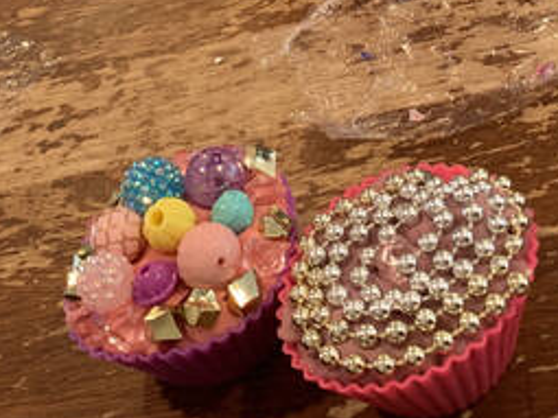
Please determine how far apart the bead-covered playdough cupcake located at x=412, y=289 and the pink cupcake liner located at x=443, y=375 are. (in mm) Looks like 24mm.
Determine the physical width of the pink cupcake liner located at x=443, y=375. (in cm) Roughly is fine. The pink cupcake liner located at x=443, y=375: about 7cm.
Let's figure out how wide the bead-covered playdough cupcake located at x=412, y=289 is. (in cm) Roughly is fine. I'd estimate 6cm.
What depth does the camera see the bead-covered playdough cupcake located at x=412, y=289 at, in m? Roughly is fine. It's 0.45m away.
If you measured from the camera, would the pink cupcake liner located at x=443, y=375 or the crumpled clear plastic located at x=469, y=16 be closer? The pink cupcake liner sits closer.
